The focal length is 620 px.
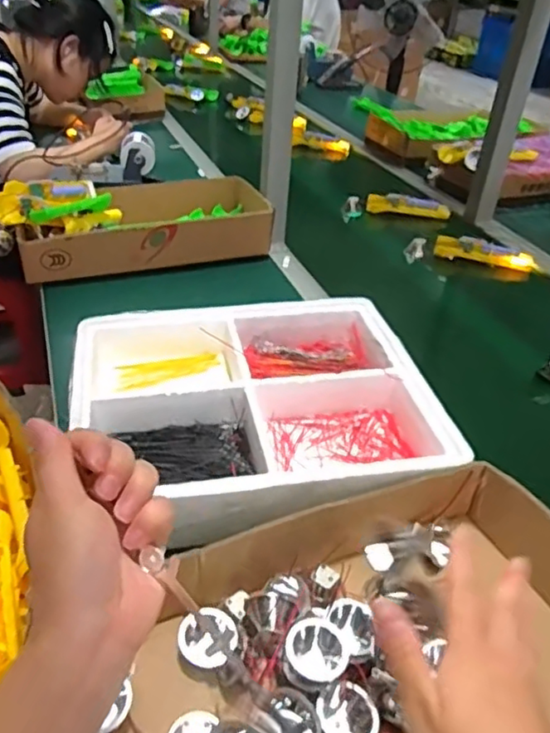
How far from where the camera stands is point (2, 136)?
1.27 meters

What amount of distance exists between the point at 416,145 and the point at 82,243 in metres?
0.86

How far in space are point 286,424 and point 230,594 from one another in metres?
0.23

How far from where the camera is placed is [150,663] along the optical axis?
1.590 ft

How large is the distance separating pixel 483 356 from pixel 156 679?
1.03 metres

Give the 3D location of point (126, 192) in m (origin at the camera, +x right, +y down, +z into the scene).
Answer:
(-0.271, -0.315, 1.096)

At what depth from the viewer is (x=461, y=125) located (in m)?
1.51

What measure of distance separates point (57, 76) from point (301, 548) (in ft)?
4.21

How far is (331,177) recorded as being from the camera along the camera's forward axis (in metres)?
1.63

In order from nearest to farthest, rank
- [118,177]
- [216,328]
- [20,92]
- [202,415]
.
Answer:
[202,415] → [216,328] → [118,177] → [20,92]

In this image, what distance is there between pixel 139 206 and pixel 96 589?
94.4 centimetres

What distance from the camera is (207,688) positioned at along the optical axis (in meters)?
0.48

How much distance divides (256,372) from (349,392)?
0.370 ft

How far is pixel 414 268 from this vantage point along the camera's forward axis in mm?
1358

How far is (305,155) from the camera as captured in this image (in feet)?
5.31

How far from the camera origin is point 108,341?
756 millimetres

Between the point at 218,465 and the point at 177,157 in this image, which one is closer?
the point at 218,465

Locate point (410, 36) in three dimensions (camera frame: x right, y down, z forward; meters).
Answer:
(0.490, -1.221, 2.339)

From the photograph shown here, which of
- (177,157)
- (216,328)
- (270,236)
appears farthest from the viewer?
(177,157)

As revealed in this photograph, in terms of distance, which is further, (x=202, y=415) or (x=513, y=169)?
(x=513, y=169)

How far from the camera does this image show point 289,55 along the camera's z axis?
91.9 cm

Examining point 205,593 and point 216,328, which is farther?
point 216,328

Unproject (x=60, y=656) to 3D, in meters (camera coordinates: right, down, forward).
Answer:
(-0.095, 0.127, 0.263)
